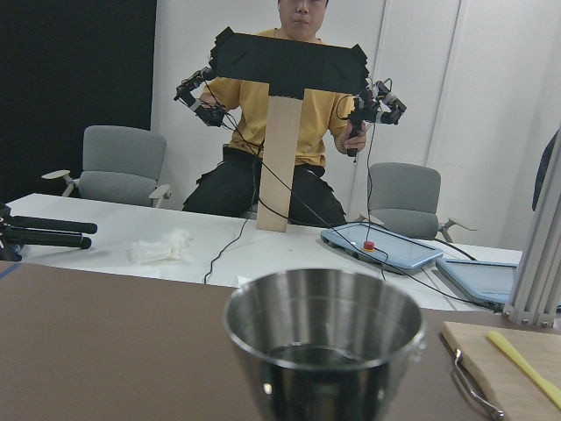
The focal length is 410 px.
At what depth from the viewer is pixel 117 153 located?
2.167m

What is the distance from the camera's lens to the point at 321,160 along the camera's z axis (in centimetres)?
169.2

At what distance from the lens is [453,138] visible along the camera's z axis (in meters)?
2.475

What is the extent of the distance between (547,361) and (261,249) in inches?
27.50

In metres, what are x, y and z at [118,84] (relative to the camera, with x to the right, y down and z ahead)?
(-0.875, -0.691, 2.197)

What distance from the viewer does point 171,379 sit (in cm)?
42.7

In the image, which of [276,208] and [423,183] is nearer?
[276,208]

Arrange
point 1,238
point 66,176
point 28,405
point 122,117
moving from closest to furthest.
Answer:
point 28,405, point 1,238, point 66,176, point 122,117

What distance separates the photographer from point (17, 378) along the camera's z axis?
15.75 inches

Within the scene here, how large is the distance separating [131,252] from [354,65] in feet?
2.485

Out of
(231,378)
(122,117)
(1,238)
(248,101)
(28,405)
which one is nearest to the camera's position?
(28,405)

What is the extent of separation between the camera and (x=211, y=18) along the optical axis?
223.6cm

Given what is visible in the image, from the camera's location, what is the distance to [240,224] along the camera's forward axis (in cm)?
126.3

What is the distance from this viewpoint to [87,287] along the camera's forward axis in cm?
58.3

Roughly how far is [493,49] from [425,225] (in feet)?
3.691

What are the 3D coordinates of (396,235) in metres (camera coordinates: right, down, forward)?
(0.349, 0.069, 1.231)

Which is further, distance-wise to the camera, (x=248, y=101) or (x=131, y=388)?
(x=248, y=101)

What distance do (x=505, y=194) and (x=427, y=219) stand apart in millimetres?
765

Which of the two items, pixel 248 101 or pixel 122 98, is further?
pixel 122 98

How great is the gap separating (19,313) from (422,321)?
481 mm

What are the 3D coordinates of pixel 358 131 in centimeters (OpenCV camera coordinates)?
(23.7, -24.9, 124.1)

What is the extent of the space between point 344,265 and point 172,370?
26.50 inches

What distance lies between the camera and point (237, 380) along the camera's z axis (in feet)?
1.436
